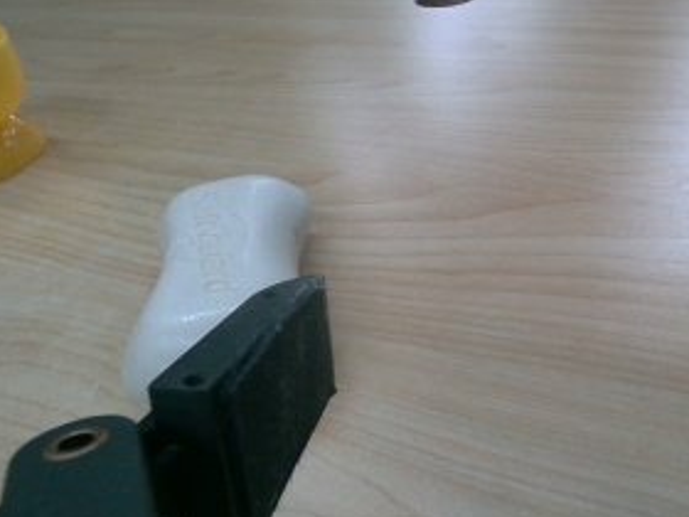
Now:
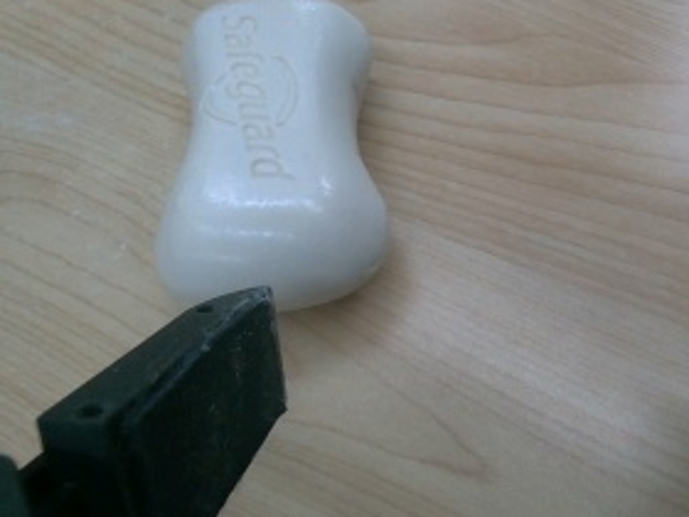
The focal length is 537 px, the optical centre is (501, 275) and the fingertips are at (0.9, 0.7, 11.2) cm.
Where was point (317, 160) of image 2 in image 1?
[259, 276]
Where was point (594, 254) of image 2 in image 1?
[503, 332]
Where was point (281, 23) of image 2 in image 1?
[237, 193]
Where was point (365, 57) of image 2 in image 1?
[305, 212]
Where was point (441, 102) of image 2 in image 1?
[372, 242]
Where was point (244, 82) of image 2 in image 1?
[204, 233]
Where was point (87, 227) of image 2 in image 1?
[65, 376]
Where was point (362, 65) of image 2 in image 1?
[303, 217]
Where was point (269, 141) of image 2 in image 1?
[221, 268]
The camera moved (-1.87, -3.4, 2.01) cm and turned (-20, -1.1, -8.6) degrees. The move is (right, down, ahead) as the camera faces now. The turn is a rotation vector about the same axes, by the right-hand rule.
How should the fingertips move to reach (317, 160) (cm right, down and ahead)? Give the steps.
In image 1: (259, 276)
Lens distortion: small
With the camera's turn undone = (259, 276) rotated by (20, 1.1, 8.6) degrees = (271, 43)
Disparity in y = 43 - 160 = -117 px
Pixels from centre = 43 - 275 = -232 px
Depth = (focal length * move down - pixels from centre * move ahead) / disparity = (537 * (-3.4) - (-232) * 2.01) / (-117) = (-1825.8 - (-466.32)) / (-117) = -1359.48 / (-117) = 11.6 cm
Right of the camera = (x - centre x) * depth / focal length = (317 - 501) * 11.6 / 537 = -4.0 cm
Down from the camera = (y - centre y) * depth / focal length = (160 - 275) * 11.6 / 537 = -2.5 cm
From the fingertips = (right, down, depth) - fingertips = (-4.0, -2.5, 11.6) - (0.9, 0.7, 11.2) = (-4.9, -3.2, 0.4) cm
Between the fingers? no
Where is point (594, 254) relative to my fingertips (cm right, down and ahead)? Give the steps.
In image 1: (503, 332)
Lens distortion: small
With the camera's turn undone = (503, 332) rotated by (20, 1.1, 8.6) degrees = (519, 143)
Disparity in y = 143 - 254 = -111 px
Pixels from centre = 143 - 275 = -132 px
Depth = (focal length * move down - pixels from centre * move ahead) / disparity = (537 * (-3.4) - (-132) * 2.01) / (-111) = (-1825.8 - (-265.32)) / (-111) = -1560.48 / (-111) = 14.1 cm
Right of the camera = (x - centre x) * depth / focal length = (594 - 501) * 14.1 / 537 = 2.4 cm
Down from the camera = (y - centre y) * depth / focal length = (254 - 275) * 14.1 / 537 = -0.6 cm
From the fingertips = (right, down, depth) - fingertips = (2.4, -0.6, 14.1) - (0.9, 0.7, 11.2) = (1.5, -1.3, 2.9) cm
Between the fingers? no
